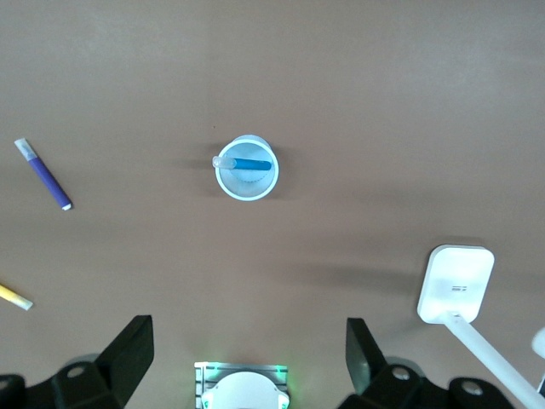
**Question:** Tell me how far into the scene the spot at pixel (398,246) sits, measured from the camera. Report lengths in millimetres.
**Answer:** ~623 millimetres

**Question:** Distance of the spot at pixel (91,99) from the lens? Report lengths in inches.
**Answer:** ~21 inches

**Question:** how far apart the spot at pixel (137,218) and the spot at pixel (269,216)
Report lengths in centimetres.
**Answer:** ~24 centimetres

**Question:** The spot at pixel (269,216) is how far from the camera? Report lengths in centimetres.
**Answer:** ~60 centimetres

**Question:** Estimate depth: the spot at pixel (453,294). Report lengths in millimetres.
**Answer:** ~637 millimetres

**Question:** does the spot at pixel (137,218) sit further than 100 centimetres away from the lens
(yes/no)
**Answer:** No

